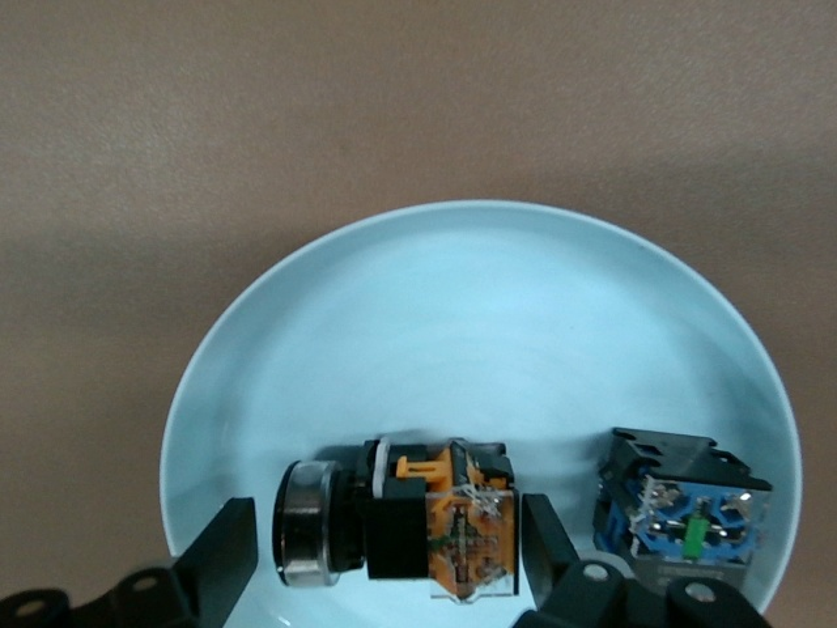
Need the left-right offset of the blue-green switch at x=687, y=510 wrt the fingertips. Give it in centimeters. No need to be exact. 8 centimeters right
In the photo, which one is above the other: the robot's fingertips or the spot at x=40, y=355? The spot at x=40, y=355
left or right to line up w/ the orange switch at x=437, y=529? Right
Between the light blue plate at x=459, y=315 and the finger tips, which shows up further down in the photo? The finger tips
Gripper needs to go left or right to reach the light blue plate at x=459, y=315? Right
